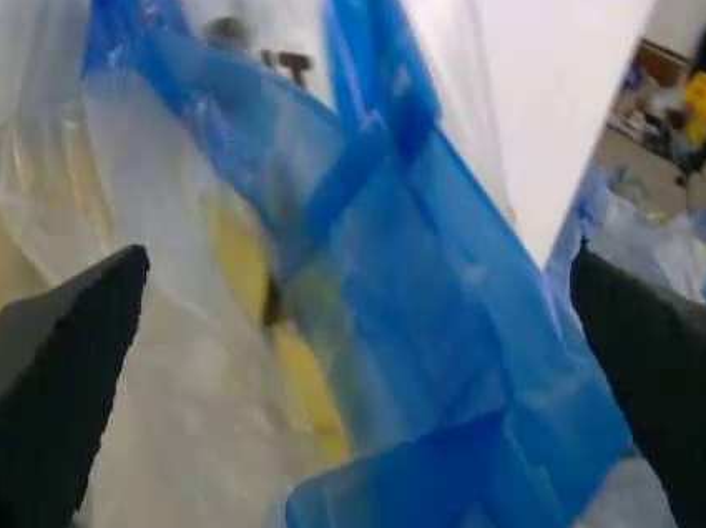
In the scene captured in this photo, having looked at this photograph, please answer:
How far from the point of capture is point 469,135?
0.408 m

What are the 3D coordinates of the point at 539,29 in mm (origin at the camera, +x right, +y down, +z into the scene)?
(139, -133, 417)

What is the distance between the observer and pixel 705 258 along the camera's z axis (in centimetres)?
84.9

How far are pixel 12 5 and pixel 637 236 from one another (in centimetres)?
93.3

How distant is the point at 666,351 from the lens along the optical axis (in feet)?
0.315

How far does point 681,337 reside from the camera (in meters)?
0.093

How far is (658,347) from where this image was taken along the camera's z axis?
0.098m

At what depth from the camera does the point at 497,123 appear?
1.413 feet

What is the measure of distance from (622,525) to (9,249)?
0.640 meters

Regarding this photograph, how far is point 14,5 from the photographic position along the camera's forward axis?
0.490 ft

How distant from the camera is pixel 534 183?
512 millimetres

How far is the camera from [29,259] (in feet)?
0.560

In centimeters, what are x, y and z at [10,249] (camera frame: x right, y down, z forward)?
(-11.1, -0.3, 16.6)

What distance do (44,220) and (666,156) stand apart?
341.1 centimetres

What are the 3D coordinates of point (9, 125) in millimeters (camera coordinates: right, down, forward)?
(-106, -32, 157)

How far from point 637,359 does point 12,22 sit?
0.567 ft

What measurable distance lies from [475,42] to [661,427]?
0.307 meters

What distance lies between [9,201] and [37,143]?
16 mm
